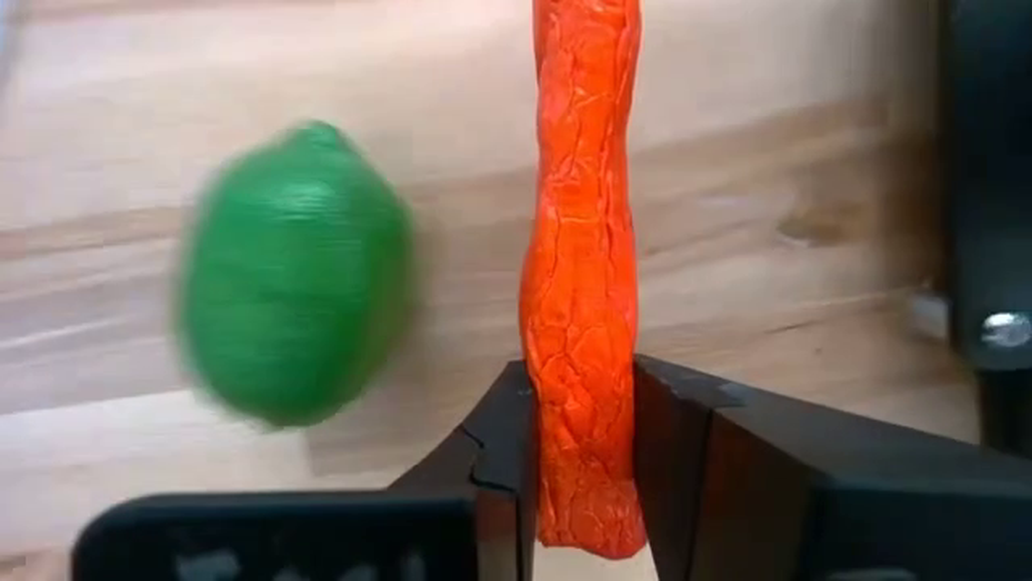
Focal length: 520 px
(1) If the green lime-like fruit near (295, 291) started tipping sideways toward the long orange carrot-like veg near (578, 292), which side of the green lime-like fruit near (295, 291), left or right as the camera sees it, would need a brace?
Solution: Right
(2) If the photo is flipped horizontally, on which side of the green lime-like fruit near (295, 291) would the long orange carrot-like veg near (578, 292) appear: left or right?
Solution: Left
